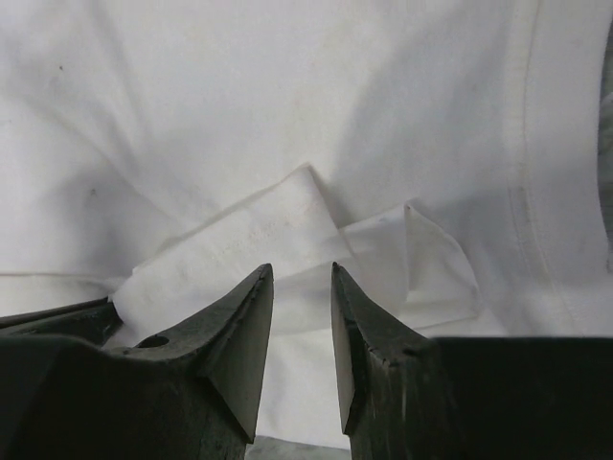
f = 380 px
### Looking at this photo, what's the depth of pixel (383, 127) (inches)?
6.2 inches

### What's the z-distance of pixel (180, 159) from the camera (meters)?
0.202 meters

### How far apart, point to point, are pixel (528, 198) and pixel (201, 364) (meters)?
0.133 meters

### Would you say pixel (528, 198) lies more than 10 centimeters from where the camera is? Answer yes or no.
Yes

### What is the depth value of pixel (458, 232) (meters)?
0.157 meters

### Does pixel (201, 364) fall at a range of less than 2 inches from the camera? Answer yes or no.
No

